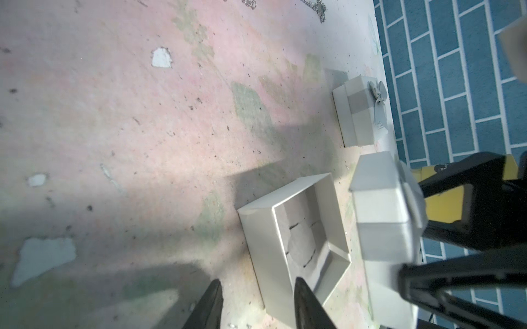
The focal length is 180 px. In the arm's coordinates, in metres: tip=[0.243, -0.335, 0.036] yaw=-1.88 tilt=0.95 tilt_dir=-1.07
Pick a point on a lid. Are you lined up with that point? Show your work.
Lid: pixel (382, 205)
Spot straight below the gripper: (233, 271)
Offset right in the picture ≈ 0.028 m
Offset up in the picture ≈ 0.035 m
Picture right, in the arm's axes = (cos(yaw), sin(yaw)) = (cos(-1.88), sin(-1.88)) = (-0.304, -0.953)
Picture up, in the arm's axes = (-sin(yaw), cos(yaw)) = (0.953, -0.304)
Move = offset right × picture right + offset up × picture up = 0.028 × (-0.304, -0.953) + 0.035 × (0.953, -0.304) = (0.025, -0.037) m
Target = tip + move = (0.243, -0.335) + (0.025, -0.037) = (0.268, -0.372) m
Length of the move = √(0.025² + (-0.037)²) = 0.045 m
Lined up (within 0.02 m)? 0.045 ≥ 0.02, so no
